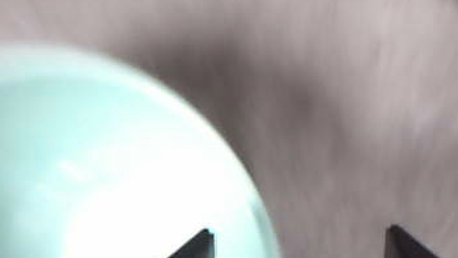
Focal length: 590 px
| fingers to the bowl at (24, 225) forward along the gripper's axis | 2.3 inches. |
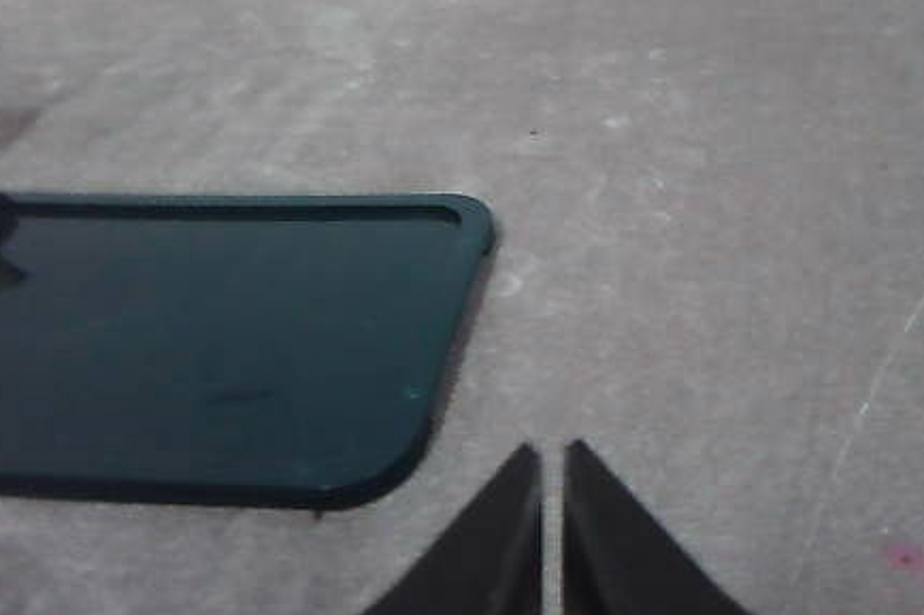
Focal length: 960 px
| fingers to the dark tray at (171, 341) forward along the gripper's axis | 7.9 inches. |
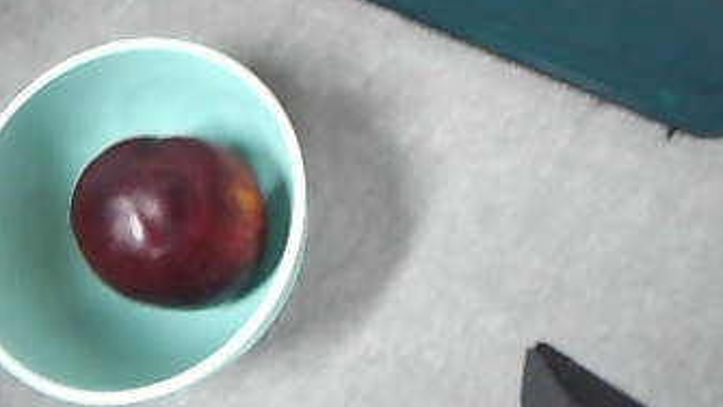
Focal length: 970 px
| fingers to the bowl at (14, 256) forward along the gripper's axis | 7.9 inches. |
